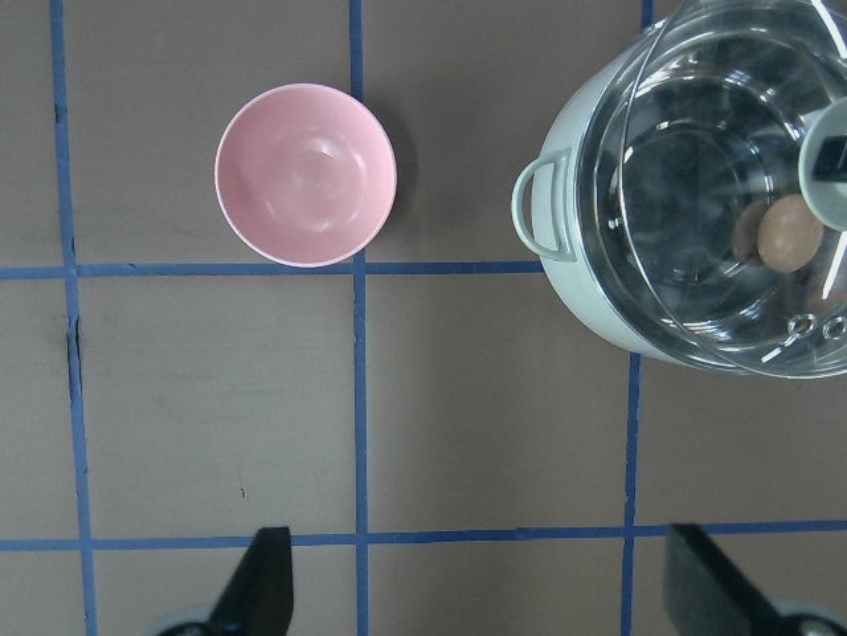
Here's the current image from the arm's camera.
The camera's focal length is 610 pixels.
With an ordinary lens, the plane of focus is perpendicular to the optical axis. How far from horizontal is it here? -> approximately 6°
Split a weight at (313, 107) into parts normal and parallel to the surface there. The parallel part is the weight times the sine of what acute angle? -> approximately 58°
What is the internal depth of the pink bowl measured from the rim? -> approximately 4.5 centimetres
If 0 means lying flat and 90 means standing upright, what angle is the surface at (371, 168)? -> approximately 56°
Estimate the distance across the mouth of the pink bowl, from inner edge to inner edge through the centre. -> approximately 12.4 centimetres
